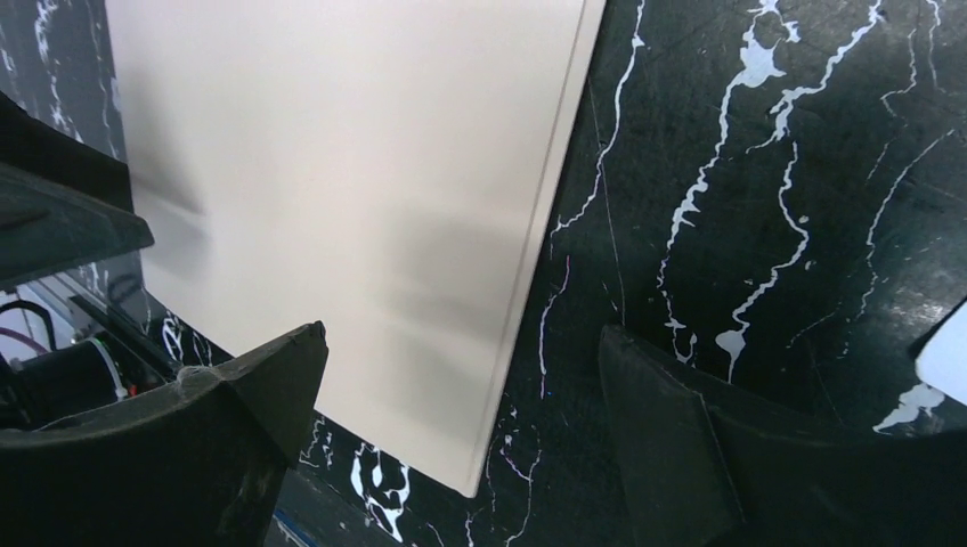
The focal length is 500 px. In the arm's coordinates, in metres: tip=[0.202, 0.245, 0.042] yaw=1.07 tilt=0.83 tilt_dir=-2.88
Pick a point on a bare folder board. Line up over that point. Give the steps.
Bare folder board: pixel (347, 128)
Spot straight below the gripper: (509, 309)
Offset right in the image ≈ -0.072 m
Offset up in the image ≈ 0.060 m
Image right, in the arm's axes = (cos(yaw), sin(yaw)) = (cos(1.07), sin(1.07)) = (0.480, 0.877)
Image up, in the arm's axes = (-sin(yaw), cos(yaw)) = (-0.877, 0.480)
Move = offset right × image right + offset up × image up = -0.072 × (0.480, 0.877) + 0.060 × (-0.877, 0.480) = (-0.087, -0.034) m
New position = tip + move = (0.202, 0.245) + (-0.087, -0.034) = (0.115, 0.211) m
Distance to move = √((-0.087)² + (-0.034)²) = 0.093 m
Lined up before the move (within 0.02 m)? 0.093 ≥ 0.02, so no
